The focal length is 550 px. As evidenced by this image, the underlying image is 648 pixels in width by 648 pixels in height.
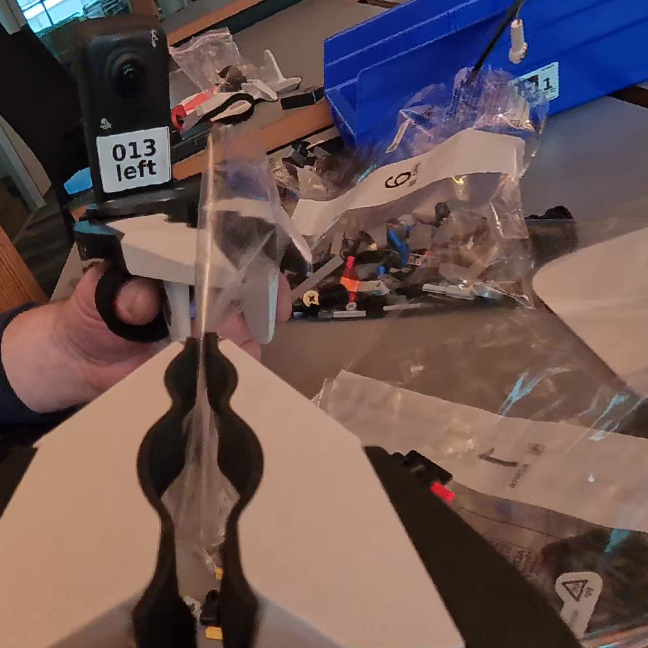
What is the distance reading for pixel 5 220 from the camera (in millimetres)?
3793

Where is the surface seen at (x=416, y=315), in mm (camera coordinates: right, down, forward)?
(54, -2, 384)

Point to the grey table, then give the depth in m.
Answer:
(612, 164), 0.479 m

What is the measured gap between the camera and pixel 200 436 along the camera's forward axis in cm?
14.4

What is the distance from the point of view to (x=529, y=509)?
22.7 cm

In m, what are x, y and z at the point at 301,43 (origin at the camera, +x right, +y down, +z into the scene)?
(-0.065, -0.543, 1.196)

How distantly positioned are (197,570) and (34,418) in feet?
0.625

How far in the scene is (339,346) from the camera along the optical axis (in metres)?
0.384

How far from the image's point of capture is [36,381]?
1.109 feet

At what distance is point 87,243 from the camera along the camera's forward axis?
23.0cm

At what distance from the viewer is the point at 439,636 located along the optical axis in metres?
0.066

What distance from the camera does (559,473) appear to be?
0.767 ft

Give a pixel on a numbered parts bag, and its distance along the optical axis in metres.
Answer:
(420, 220), 0.434 metres
